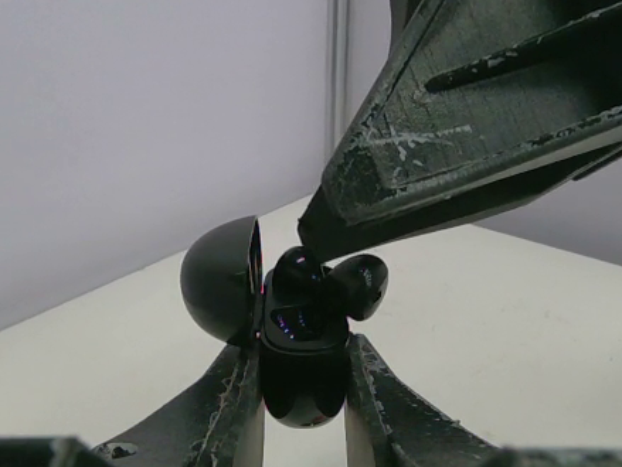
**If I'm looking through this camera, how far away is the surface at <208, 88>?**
The depth is 75.4cm.

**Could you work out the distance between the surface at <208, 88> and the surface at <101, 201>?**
Just about 21.1cm.

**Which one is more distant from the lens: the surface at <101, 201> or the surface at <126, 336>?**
The surface at <101, 201>, I'd say.

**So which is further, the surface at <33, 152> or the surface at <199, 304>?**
The surface at <33, 152>, it's more distant.

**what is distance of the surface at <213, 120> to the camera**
I'd say 77.2cm.

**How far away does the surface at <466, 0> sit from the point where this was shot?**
Looks like 13.0cm.

